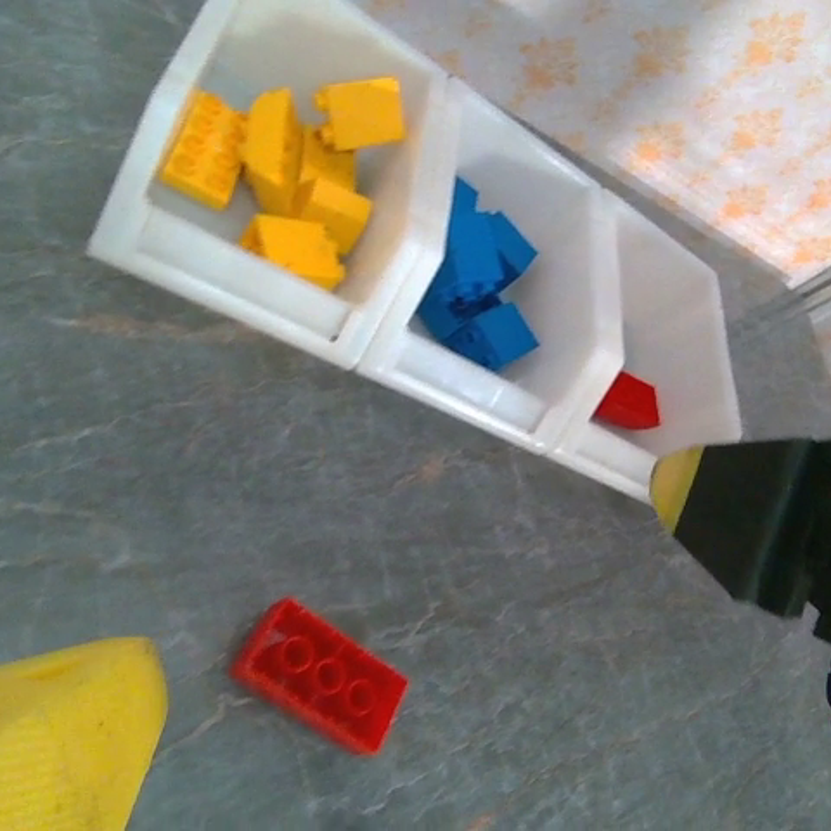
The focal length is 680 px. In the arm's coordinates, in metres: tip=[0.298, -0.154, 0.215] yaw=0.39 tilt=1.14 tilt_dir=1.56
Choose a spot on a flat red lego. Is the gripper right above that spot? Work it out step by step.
Flat red lego: at (319, 674)
Where the gripper would land: (113, 760)
Error right in the image ≈ 0.063 m
Error up in the image ≈ 0.032 m
Image right, in the arm's axes = (cos(yaw), sin(yaw)) = (cos(0.39), sin(0.39)) = (0.925, 0.380)
Image up, in the arm's axes = (-sin(yaw), cos(yaw)) = (-0.380, 0.925)
Move = error right · image right + error up · image up = 0.063 · (0.925, 0.380) + 0.032 · (-0.380, 0.925) = (0.046, 0.054) m
New position = tip + move = (0.298, -0.154) + (0.046, 0.054) = (0.344, -0.100) m
Distance to move = √(0.046² + 0.054²) = 0.071 m
Lined up (within 0.02 m)? 0.071 ≥ 0.02, so no
